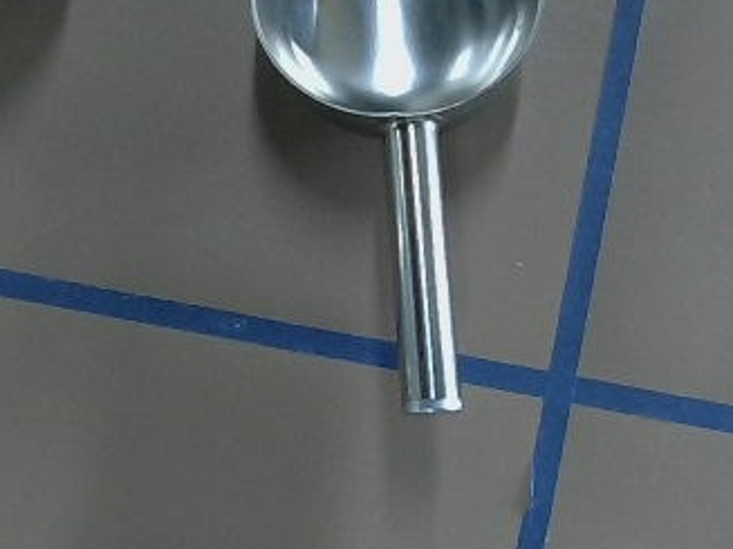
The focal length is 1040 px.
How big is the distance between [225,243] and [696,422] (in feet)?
0.596

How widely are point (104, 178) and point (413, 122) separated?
123 mm

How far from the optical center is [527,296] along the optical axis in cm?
37.4

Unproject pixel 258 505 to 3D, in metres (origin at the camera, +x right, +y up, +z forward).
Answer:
(-0.039, -0.083, 0.371)

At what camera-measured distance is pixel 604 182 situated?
1.235 feet

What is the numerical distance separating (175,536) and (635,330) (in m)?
0.181

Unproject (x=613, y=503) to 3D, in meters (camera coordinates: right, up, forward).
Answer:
(0.088, -0.082, 0.366)

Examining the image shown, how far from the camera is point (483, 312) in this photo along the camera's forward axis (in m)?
0.374

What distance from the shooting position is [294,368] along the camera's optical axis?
0.375m

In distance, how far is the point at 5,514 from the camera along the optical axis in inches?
14.74

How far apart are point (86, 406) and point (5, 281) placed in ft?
0.180

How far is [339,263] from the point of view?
1.239 feet

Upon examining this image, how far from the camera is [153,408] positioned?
0.376 meters

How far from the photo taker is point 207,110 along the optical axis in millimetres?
384

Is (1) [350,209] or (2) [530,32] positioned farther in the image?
(1) [350,209]

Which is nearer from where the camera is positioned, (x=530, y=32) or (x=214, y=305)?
(x=530, y=32)

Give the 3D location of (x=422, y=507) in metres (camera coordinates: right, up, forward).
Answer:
(0.020, -0.083, 0.369)

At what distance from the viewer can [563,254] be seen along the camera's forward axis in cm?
37.5

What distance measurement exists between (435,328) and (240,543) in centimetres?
11.5

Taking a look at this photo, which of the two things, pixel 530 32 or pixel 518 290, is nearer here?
pixel 530 32
